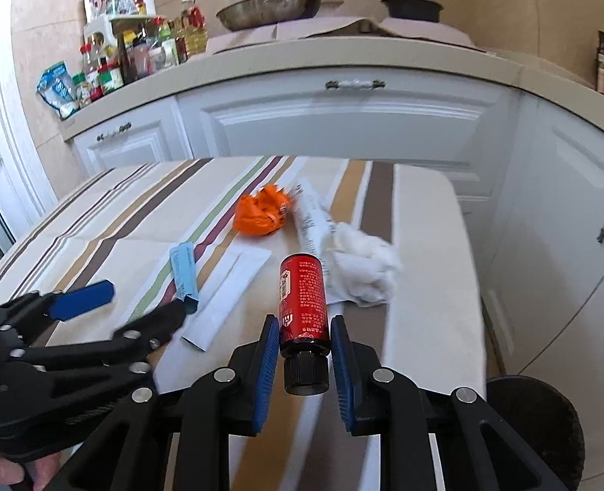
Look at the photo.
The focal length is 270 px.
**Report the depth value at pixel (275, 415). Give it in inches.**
4.9

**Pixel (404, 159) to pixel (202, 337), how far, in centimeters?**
57.5

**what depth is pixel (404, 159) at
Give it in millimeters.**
580

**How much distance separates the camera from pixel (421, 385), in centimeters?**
12.6

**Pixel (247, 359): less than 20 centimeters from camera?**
yes

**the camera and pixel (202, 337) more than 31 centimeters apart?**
no

